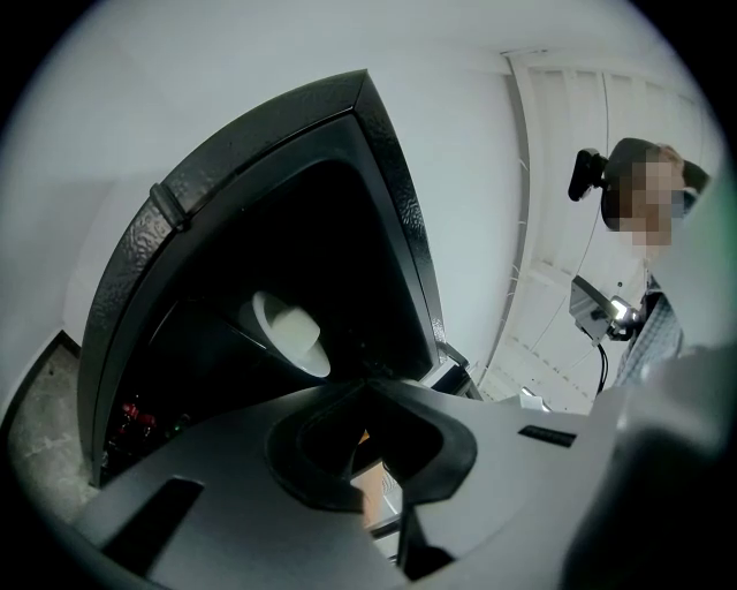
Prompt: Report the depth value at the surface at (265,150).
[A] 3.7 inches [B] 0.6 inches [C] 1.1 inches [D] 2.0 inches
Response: D

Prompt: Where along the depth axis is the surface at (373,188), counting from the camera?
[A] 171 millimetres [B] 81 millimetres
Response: B

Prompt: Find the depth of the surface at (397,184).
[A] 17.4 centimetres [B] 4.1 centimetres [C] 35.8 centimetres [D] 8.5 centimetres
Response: D

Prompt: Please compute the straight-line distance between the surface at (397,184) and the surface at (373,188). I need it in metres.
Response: 0.015 metres

